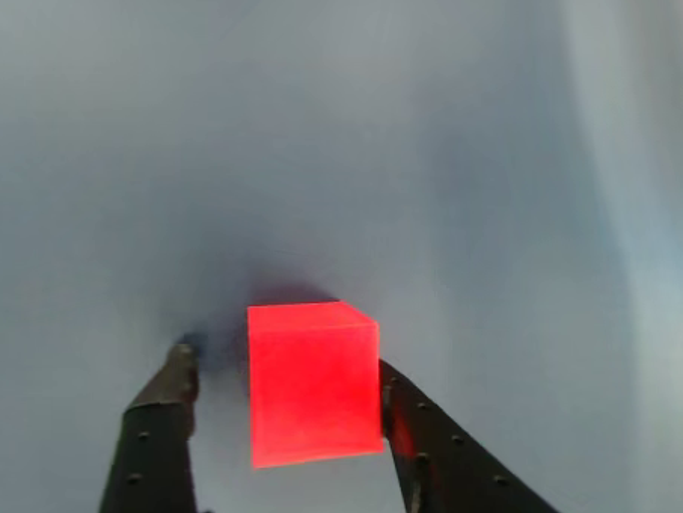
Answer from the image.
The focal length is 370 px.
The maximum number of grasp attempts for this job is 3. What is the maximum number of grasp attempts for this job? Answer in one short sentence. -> The maximum is 3 grasp attempts.
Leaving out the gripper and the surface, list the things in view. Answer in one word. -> Cube
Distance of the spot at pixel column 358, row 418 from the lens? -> ~0.111 m
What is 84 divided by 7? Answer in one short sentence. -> 84 divided by 7 is 12.
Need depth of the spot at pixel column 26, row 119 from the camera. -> ~0.112 m
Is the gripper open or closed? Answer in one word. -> Open
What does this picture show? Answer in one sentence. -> A bright red cube sits on a plain grey surface between two dark gripper fingers.
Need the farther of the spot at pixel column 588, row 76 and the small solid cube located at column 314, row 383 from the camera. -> The spot at pixel column 588, row 76
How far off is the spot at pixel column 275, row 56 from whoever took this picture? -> ~0.132 m
